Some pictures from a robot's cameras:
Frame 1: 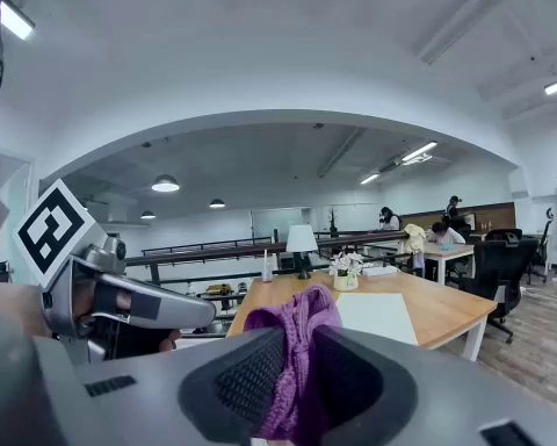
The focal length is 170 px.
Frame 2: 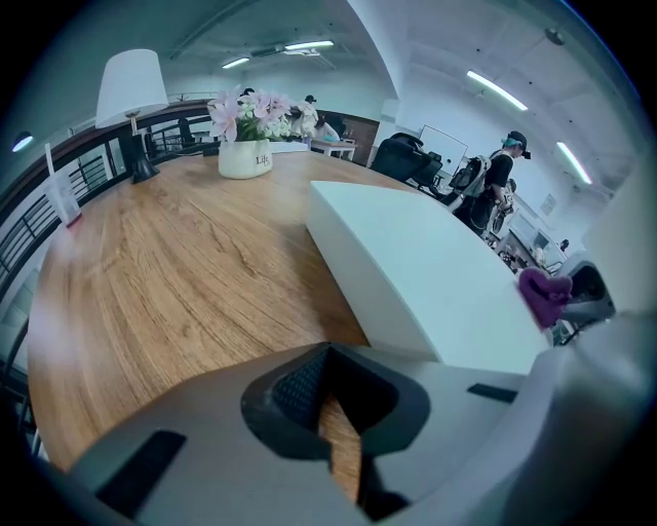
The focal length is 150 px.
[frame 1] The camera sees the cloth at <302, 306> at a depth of 10 cm.
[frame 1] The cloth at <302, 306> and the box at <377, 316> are 49 cm apart.
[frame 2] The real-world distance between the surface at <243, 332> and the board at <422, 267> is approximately 15 cm.
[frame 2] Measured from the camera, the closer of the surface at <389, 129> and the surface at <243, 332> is the surface at <243, 332>.
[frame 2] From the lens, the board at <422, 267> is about 11 cm away.
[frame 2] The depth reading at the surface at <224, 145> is 23 cm.
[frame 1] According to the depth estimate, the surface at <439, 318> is 39 cm from the camera.
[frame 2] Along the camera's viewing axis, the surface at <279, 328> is 11 cm out.
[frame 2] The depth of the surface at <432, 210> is 18 cm.
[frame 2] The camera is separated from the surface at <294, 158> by 47 cm.
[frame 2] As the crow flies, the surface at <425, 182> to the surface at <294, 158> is 320 cm.
